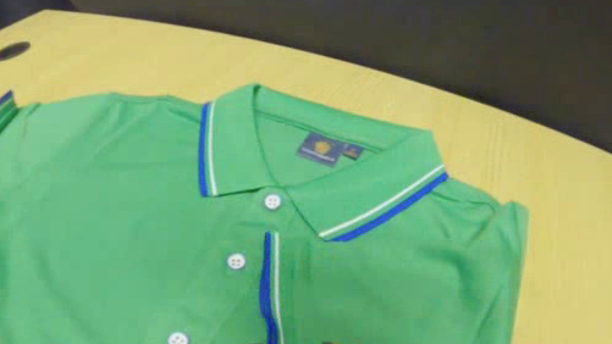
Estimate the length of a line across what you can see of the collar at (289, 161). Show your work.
Actual size ≈ 15.5 cm
Edges: (200, 137), (419, 197)
Size in pixels = √((419 - 200)² + (197 - 137)²) = 227 px
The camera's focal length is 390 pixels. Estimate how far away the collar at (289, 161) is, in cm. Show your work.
Distance = focal length · actual size / size in pixels = 390 · 15.5 / 227 = 26.6 cm
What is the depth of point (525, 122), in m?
0.331
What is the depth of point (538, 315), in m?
0.178
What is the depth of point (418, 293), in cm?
18.6
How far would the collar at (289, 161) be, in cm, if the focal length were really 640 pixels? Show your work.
Distance = focal length · actual size / size in pixels = 640 · 15.5 / 227 = 43.7 cm
